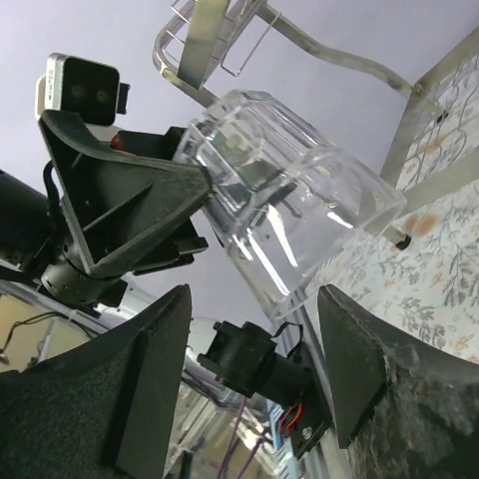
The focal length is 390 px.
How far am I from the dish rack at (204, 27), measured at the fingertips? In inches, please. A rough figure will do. 13 inches.
